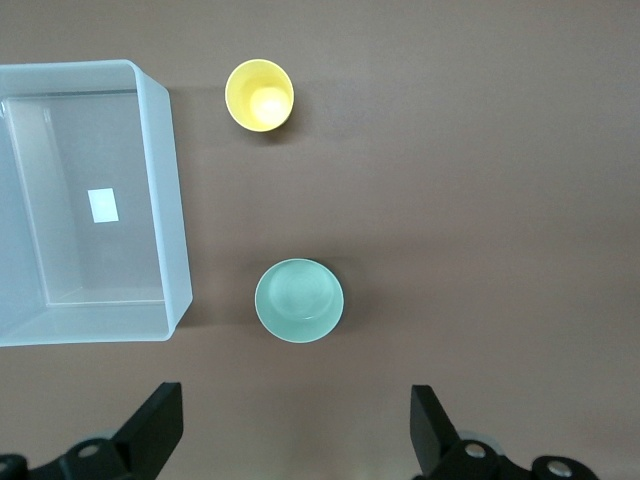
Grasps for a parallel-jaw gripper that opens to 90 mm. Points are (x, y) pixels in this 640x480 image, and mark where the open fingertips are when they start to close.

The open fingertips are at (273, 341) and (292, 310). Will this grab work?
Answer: Yes

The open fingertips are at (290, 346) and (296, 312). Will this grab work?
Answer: Yes

